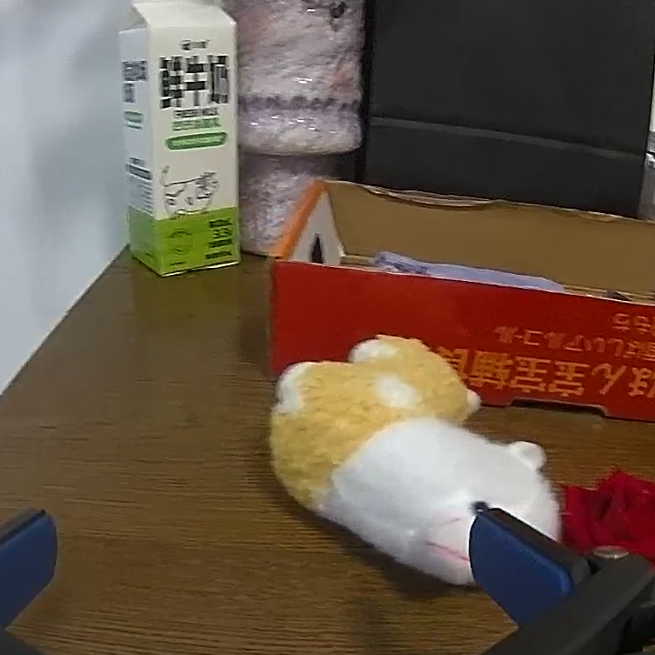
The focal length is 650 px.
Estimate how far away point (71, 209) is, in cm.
67.1
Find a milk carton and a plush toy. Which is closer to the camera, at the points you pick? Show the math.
Milk carton: pixel (177, 39), depth ≈ 43.5 cm
Plush toy: pixel (370, 444), depth ≈ 22.2 cm
Depths: 22.2 < 43.5
Answer: plush toy
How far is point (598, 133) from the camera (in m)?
0.479
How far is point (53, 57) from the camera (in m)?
0.599
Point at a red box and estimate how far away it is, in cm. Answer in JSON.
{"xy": [617, 345], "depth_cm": 30.3}
